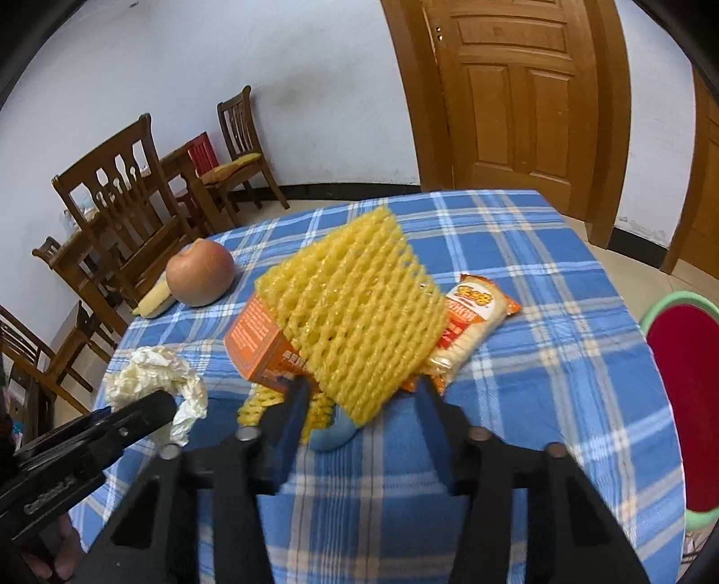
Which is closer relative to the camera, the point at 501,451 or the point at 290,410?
the point at 501,451

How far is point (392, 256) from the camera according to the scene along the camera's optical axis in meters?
0.127

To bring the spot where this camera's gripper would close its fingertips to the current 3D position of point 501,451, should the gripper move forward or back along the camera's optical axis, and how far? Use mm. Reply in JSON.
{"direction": "back", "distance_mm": 63}

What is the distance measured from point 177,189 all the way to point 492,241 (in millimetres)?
2532

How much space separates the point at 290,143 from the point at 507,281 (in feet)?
5.619

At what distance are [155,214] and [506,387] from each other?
1117 millimetres

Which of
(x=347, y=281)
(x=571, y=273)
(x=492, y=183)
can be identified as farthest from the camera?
(x=492, y=183)

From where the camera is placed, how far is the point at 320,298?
0.110 meters

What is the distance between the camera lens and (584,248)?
0.201 m

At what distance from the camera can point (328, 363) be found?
11.1 cm

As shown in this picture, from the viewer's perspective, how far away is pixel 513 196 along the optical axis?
283 mm

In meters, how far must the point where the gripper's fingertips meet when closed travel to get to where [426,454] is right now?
0.052

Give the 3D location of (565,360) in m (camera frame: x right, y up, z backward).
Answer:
(0.132, -0.031, -0.140)

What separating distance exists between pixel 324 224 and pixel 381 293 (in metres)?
0.221

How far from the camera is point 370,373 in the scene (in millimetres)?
120

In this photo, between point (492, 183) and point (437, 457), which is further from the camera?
point (492, 183)

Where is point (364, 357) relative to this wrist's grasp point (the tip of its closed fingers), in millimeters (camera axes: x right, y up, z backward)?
(1, 17, 11)

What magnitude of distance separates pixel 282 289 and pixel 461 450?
0.086 meters

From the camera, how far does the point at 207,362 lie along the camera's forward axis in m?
0.209

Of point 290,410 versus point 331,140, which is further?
point 331,140

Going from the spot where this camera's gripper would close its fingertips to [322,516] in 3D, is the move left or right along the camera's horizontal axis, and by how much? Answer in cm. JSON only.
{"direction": "left", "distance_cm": 2.1}

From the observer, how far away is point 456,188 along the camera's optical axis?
138.4cm

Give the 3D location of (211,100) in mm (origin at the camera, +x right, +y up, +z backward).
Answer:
(-1051, 1500, -1306)

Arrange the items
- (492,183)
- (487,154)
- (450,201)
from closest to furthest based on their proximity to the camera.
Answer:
(450,201) < (487,154) < (492,183)

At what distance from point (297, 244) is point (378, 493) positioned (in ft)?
0.849

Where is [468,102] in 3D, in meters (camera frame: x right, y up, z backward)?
(0.528, 1.025, -0.977)

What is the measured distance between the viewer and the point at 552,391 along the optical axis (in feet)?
0.429
